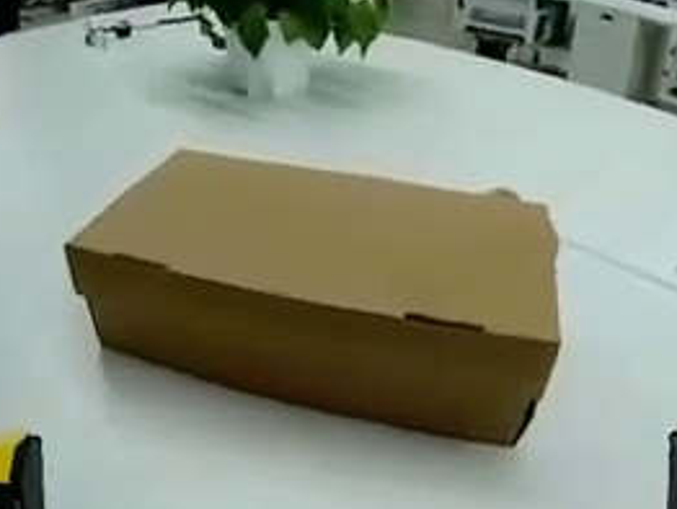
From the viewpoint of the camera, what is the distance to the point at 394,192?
384mm

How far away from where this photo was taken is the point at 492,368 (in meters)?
0.273

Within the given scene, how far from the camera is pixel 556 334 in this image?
0.256 metres

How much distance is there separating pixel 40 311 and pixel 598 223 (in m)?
0.542

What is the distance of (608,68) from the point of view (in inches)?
107.84

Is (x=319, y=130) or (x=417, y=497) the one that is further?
(x=319, y=130)

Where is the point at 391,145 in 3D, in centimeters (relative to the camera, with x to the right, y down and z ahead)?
(6.8, -13.9, 68.6)

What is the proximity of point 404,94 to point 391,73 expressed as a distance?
125 millimetres

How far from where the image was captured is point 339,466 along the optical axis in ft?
0.980

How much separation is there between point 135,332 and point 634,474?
33.2 cm

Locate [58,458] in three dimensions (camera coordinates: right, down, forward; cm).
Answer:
(-17.0, 12.8, 28.5)

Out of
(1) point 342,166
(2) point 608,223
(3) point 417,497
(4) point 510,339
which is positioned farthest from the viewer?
(1) point 342,166

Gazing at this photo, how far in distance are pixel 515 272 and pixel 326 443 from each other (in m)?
0.149

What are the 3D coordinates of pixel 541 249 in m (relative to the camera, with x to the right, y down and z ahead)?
(0.125, -0.002, 0.322)

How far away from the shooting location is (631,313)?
1.345 ft

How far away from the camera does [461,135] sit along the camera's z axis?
2.380ft

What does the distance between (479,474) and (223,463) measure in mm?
147

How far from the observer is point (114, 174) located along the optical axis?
0.602 meters

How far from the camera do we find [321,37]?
76.6cm

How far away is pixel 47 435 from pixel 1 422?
0.039m

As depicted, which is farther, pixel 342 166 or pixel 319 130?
pixel 319 130

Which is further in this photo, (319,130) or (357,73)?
(357,73)

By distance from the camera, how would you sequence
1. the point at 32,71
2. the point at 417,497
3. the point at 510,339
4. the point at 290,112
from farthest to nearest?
the point at 32,71 → the point at 290,112 → the point at 417,497 → the point at 510,339
